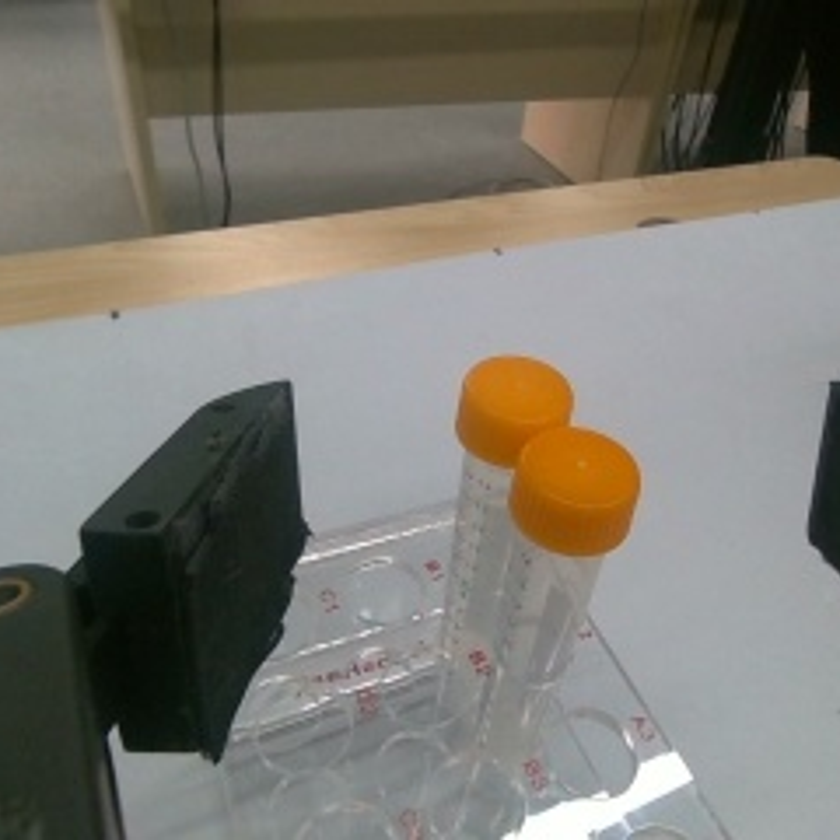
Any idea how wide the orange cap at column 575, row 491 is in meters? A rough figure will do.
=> 0.02 m, roughly.
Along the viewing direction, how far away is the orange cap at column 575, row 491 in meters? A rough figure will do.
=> 0.12 m or so.
